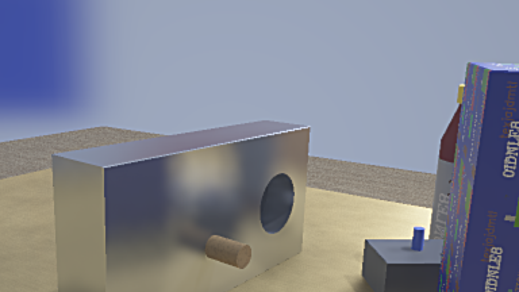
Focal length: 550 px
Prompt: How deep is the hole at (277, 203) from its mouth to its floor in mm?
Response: About 25 mm

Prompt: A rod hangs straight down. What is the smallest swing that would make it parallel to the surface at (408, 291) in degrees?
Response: About 0 degrees

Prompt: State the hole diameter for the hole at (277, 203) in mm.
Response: About 46 mm

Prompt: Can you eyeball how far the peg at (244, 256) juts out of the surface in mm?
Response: About 25 mm

